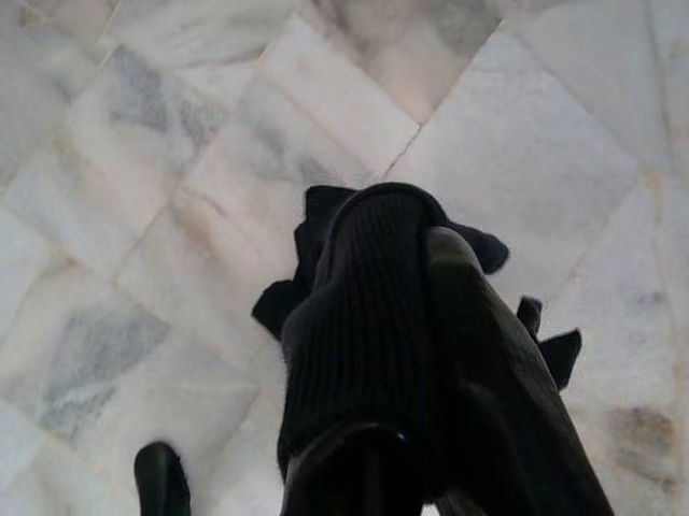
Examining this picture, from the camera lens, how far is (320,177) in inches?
26.97

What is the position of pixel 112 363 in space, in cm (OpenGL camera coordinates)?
(-35.7, -17.1, -66.9)

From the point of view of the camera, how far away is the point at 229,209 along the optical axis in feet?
2.265

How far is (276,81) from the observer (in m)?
0.720

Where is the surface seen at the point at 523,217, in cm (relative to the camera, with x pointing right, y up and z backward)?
(27.1, 5.3, -66.0)

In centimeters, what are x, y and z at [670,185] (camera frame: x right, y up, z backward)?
(48.8, 10.1, -65.3)

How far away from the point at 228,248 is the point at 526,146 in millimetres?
489

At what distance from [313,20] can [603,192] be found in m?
0.541

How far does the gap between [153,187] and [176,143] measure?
0.082 metres

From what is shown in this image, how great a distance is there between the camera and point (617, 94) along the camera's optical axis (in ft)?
2.233

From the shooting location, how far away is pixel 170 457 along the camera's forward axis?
2.077ft

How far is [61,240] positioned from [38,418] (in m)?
0.278

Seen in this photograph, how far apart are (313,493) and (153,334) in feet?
2.189

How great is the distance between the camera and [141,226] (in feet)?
2.295

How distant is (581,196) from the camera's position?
0.659 meters

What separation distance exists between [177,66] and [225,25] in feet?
0.357

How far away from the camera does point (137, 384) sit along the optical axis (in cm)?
66.1

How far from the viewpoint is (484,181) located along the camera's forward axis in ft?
2.199
